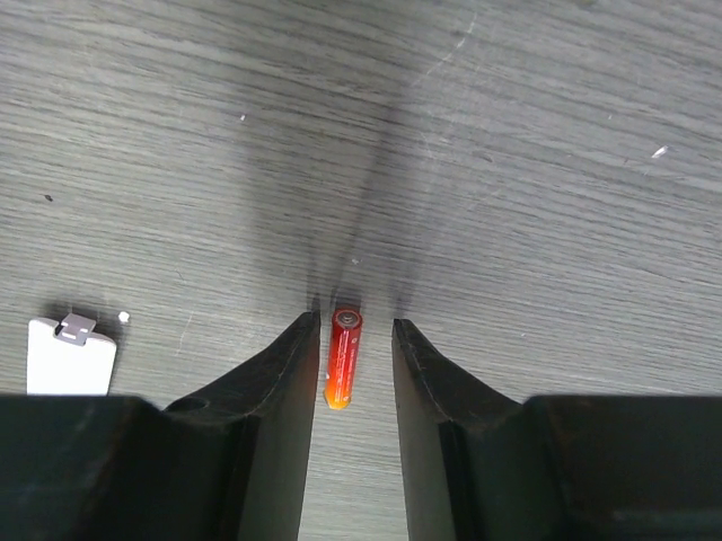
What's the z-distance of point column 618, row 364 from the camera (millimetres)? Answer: The depth is 173 millimetres.
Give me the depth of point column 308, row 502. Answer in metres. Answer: That's 0.229 metres.
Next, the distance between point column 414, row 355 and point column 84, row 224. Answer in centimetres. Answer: I get 10.2 centimetres.
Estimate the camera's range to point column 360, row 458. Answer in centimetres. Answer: 20.6 centimetres.
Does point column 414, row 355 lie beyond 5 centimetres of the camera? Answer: yes
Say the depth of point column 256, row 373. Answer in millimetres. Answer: Close to 91 millimetres.
